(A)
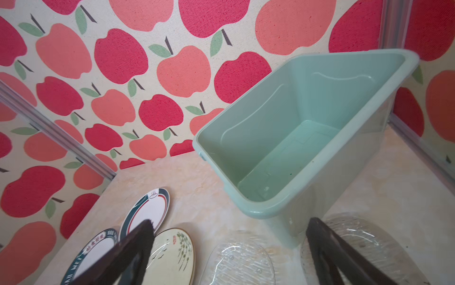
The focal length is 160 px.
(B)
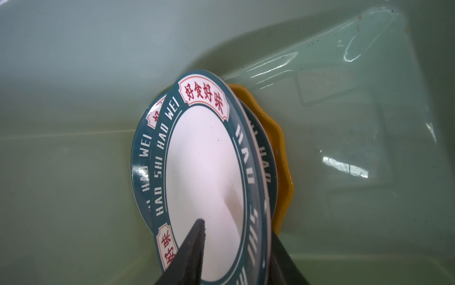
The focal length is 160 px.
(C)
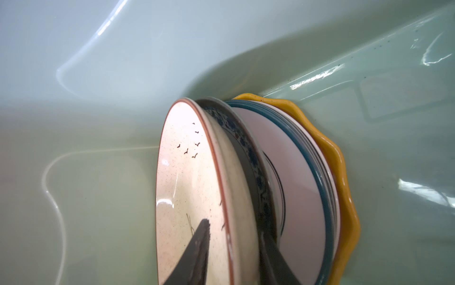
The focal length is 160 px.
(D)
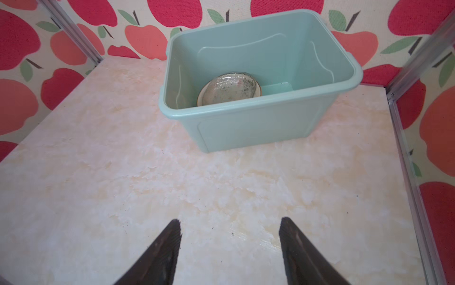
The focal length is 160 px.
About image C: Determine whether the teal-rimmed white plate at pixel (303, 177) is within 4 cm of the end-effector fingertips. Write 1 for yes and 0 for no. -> 0
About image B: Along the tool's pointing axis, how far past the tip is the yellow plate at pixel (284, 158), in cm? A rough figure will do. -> 6 cm
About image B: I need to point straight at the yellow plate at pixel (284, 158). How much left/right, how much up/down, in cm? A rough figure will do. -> 5 cm right, 1 cm up
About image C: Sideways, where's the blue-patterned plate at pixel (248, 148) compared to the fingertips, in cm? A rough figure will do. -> 1 cm right
